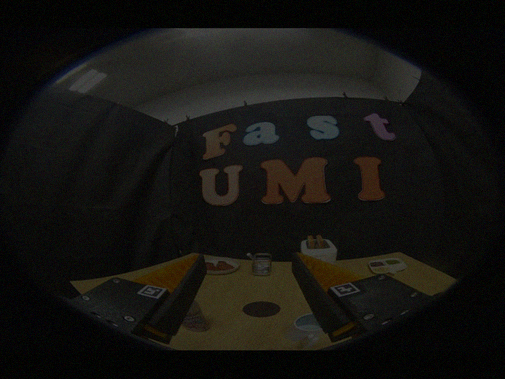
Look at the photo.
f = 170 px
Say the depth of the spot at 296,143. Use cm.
82.7
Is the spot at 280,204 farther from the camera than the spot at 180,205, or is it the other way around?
spot at 180,205
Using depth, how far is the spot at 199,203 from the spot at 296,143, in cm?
66.2
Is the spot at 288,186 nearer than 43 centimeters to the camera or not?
nope
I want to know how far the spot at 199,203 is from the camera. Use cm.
97.0
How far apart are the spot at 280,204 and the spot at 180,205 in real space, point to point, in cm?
60.6
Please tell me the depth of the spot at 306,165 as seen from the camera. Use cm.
79.5
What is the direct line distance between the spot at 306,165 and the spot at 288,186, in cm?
14.4
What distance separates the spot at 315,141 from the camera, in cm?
79.8
